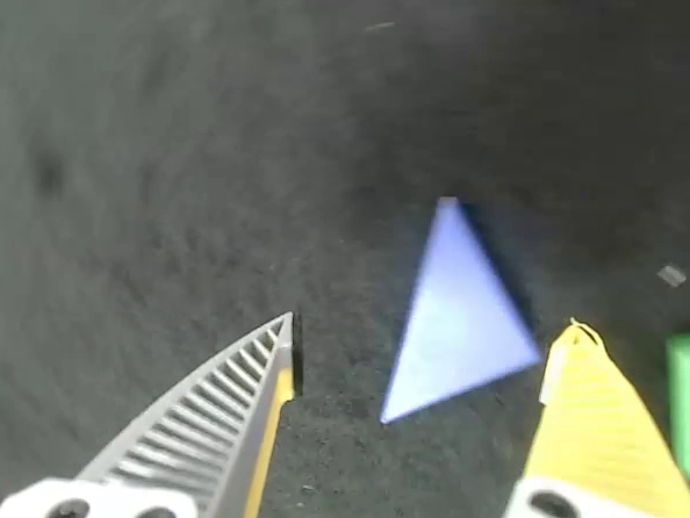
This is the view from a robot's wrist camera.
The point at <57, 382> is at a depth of 18.6 cm.
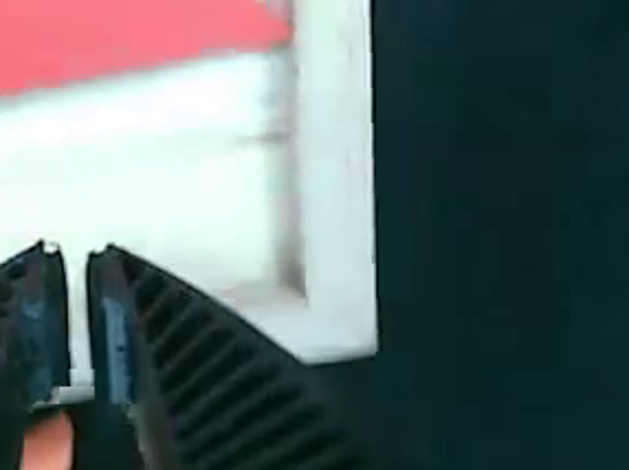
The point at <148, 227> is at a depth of 14.9 cm.
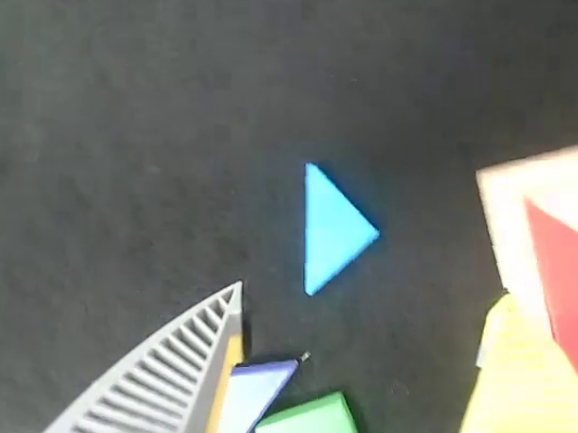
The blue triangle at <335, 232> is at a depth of 17.8 cm.
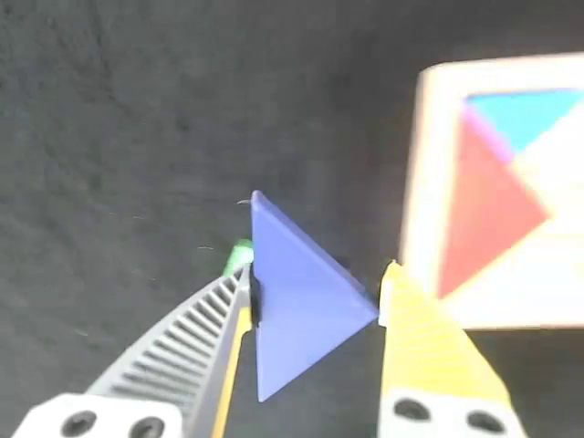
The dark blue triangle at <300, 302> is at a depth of 12.2 cm.
